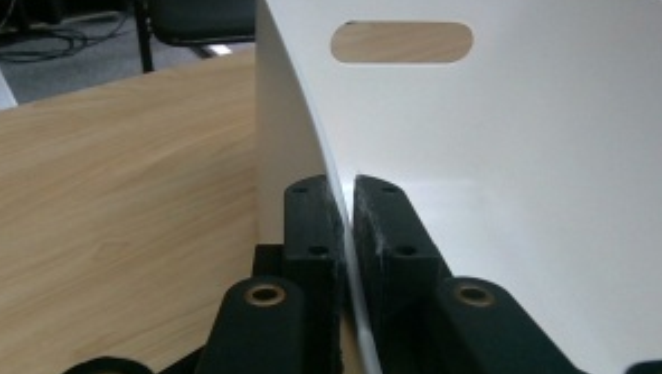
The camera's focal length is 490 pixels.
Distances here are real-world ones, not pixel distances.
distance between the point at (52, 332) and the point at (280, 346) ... 0.216 meters
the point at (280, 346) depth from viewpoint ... 0.061 meters
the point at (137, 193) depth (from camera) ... 0.309 meters
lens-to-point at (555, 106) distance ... 0.296 meters
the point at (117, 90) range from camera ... 0.407 meters
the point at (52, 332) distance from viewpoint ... 0.225 meters
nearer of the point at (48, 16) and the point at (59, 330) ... the point at (59, 330)
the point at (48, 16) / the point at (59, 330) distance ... 2.027 meters
